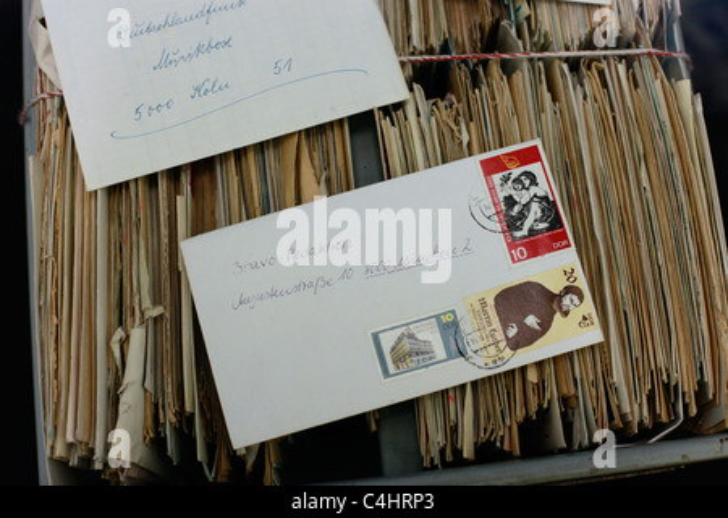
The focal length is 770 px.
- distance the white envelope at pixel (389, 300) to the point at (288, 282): 0.049 metres
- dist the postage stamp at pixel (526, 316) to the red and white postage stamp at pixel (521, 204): 0.055 metres
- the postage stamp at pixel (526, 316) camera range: 0.373 metres
